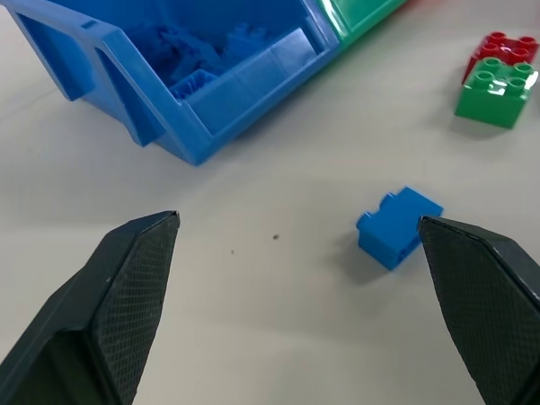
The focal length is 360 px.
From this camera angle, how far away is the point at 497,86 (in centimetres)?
19.6

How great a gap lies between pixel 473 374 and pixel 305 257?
0.091 m

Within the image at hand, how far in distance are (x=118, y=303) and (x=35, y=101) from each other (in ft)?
0.981

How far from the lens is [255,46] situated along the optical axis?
0.757 feet

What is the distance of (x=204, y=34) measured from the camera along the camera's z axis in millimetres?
279

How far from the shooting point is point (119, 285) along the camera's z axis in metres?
0.065

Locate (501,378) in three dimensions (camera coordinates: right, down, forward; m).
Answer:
(0.044, 0.034, 0.066)

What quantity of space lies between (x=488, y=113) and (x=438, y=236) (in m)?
0.147

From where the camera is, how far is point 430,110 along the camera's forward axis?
0.216 metres

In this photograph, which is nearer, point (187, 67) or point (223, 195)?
point (223, 195)

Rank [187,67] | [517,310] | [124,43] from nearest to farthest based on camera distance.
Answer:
[517,310] < [124,43] < [187,67]

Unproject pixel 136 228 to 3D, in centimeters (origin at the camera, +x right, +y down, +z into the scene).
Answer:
(-3.0, 0.6, 8.0)

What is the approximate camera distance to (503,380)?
6.5 cm

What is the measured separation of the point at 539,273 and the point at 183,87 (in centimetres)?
17.2

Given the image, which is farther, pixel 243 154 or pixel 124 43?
pixel 243 154

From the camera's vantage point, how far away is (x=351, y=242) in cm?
16.2

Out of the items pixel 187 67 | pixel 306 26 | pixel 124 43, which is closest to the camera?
pixel 124 43

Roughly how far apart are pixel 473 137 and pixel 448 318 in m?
0.148

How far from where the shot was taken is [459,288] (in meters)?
0.080

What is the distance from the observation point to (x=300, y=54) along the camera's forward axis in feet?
0.676

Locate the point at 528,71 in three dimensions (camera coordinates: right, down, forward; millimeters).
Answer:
(144, -73, 193)

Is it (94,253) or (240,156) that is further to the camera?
(240,156)
